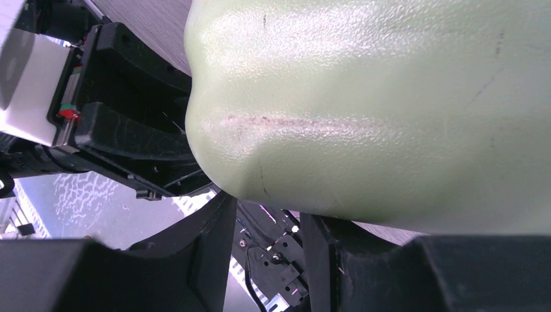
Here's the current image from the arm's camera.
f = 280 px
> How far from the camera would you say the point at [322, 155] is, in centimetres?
7.8 centimetres
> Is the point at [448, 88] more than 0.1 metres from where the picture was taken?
no
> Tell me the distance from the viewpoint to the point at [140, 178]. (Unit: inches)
7.1 inches
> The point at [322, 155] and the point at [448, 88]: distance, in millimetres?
34 millimetres
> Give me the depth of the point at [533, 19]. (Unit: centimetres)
5.7 centimetres
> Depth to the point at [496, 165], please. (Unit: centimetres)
6.6 centimetres
